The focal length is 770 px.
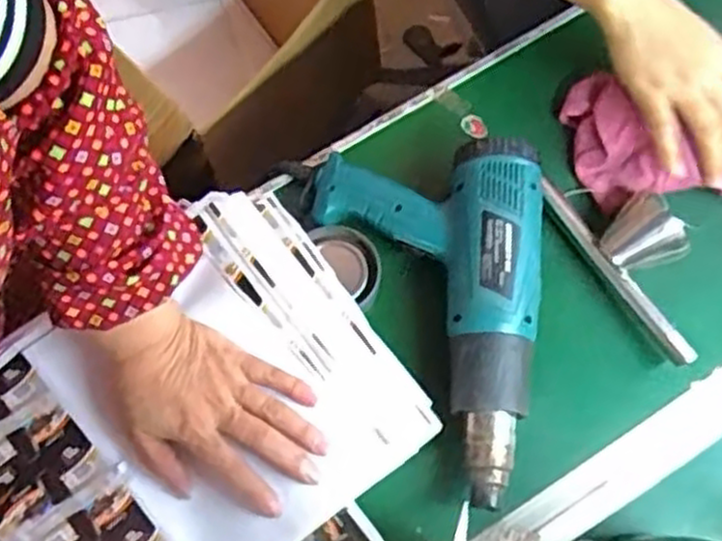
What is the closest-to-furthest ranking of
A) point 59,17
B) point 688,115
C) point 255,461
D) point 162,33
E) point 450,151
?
point 59,17
point 255,461
point 688,115
point 450,151
point 162,33

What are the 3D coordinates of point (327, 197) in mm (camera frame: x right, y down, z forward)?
(-28, -61, 639)

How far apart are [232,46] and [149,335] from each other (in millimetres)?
902

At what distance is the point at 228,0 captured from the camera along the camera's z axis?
1.33m

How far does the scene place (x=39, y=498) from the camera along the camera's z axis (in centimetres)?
56.5

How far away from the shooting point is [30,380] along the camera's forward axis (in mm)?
589

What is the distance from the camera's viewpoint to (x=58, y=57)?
379 mm

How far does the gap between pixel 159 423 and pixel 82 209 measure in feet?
0.59

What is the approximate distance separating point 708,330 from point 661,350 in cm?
4.6

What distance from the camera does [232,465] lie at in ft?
1.77

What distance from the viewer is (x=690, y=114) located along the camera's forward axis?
1.977 ft

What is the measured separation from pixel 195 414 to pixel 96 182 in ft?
0.63

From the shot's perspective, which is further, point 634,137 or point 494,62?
point 494,62

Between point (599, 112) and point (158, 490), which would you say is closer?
point (158, 490)

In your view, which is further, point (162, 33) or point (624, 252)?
point (162, 33)

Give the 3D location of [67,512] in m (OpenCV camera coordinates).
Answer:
(-0.218, 0.180, 0.563)

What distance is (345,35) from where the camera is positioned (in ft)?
3.82

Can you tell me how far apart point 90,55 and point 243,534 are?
1.132ft

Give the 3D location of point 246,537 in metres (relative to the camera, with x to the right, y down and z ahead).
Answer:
(-0.082, 0.192, 0.550)

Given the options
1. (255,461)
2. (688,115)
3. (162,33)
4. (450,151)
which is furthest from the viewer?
(162,33)

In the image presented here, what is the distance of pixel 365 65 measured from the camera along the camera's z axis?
3.858ft

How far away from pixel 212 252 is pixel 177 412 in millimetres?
129

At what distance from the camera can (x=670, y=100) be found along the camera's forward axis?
60.5 centimetres
